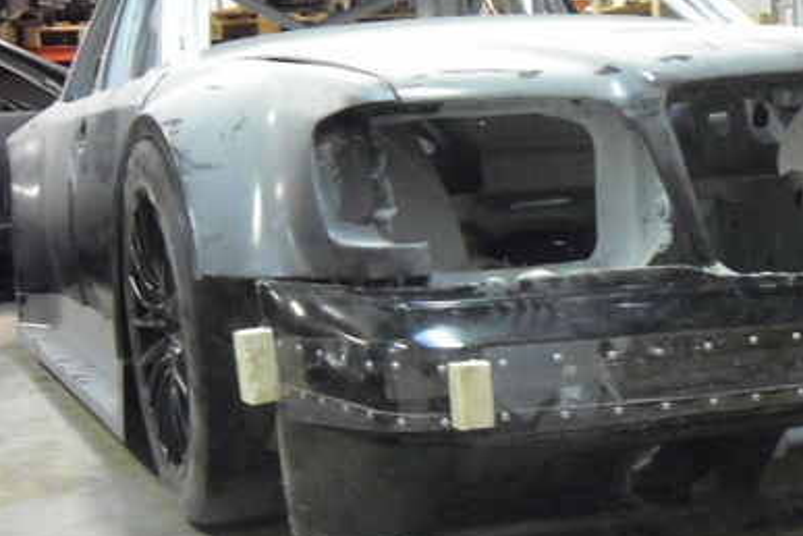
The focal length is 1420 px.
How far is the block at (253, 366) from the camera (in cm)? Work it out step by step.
Edge pixels: (252, 328), (261, 405)
Real size ≈ 11.2 cm
Apparent size = sqrt((261 - 252)^2 + (405 - 328)^2) = 78 px
Distance = focal length * real size / apparent size = 1420 * 11.2 / 78 = 203.9 cm
